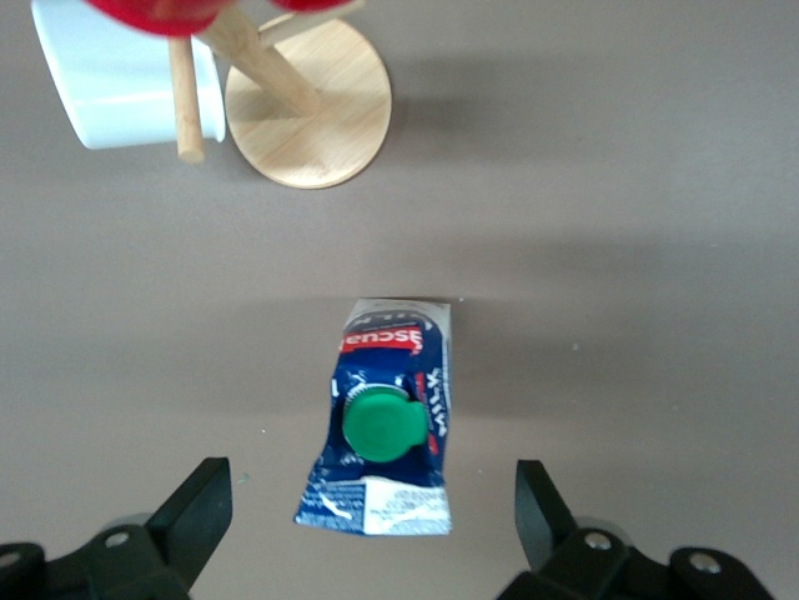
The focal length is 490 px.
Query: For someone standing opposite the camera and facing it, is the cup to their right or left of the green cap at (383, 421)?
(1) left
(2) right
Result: (2)
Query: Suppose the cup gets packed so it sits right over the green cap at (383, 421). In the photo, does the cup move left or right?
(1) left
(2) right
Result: (2)
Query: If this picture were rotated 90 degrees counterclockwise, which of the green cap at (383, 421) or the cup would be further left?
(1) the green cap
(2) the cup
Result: (2)
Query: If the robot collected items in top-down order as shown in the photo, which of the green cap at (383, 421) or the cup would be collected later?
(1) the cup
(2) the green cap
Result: (2)
